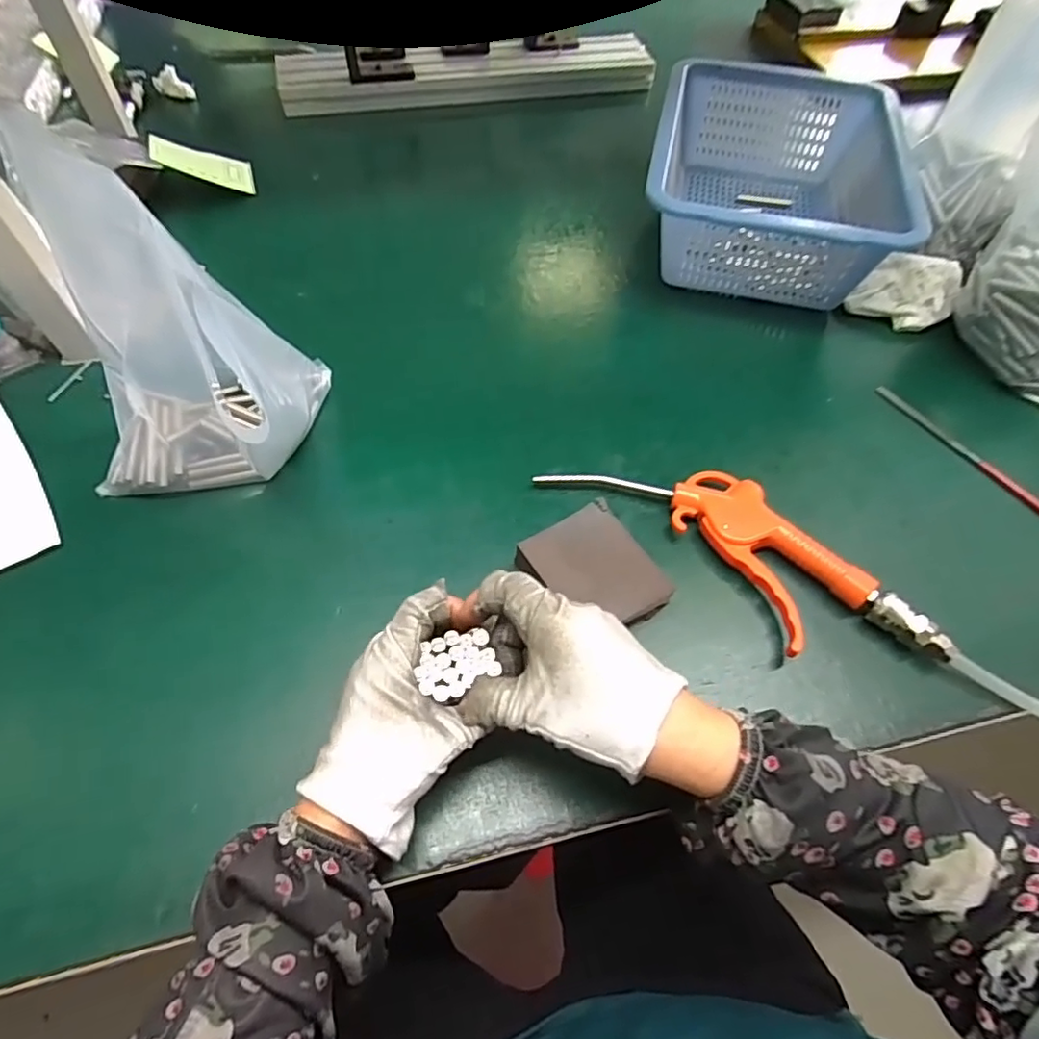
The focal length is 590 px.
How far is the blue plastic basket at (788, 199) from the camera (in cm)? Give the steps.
Opposite edges: (645, 190), (923, 190)
Real size ≈ 27.7 cm
Apparent size = 923 − 645 = 278 px
Distance = focal length × real size ÷ apparent size = 590 × 27.7 ÷ 278 = 58.8 cm
